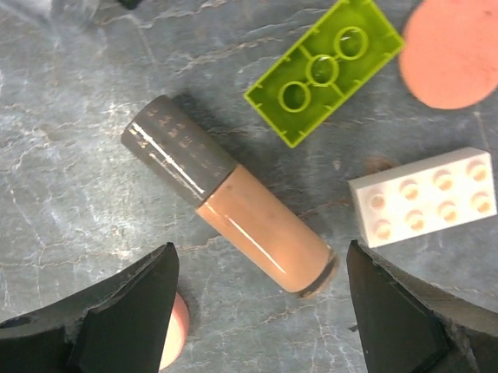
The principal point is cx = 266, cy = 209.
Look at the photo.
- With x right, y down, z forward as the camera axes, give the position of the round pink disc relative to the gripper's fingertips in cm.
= (8.9, -8.9, 2.1)
